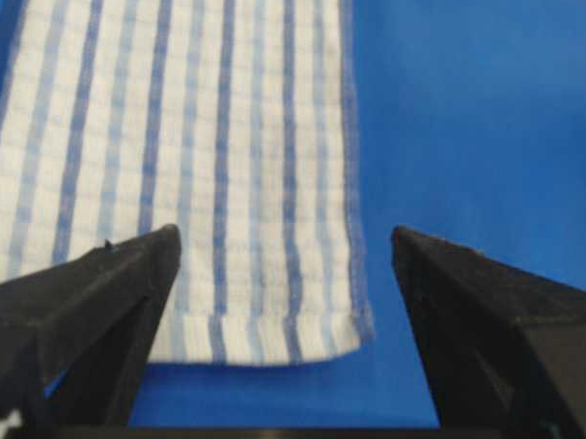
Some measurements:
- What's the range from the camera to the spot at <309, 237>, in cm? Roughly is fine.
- 24 cm
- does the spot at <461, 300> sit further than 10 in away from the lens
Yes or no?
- no
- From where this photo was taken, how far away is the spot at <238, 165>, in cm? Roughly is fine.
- 24 cm
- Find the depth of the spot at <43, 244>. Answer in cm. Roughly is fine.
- 20 cm
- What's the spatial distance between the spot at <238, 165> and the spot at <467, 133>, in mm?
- 112 mm
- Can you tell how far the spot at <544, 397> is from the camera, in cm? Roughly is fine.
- 9 cm
